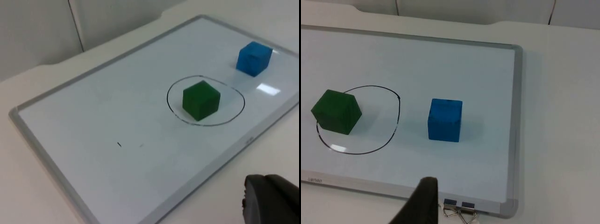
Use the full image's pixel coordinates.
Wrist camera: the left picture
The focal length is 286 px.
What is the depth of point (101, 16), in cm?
79.2
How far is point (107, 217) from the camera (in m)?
0.425
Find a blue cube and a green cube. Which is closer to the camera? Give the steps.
Blue cube: at (253, 58), depth: about 60.4 cm
Green cube: at (201, 100), depth: about 51.6 cm
Comparison: 51.6 < 60.4
Closer: green cube
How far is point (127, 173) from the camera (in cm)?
47.7
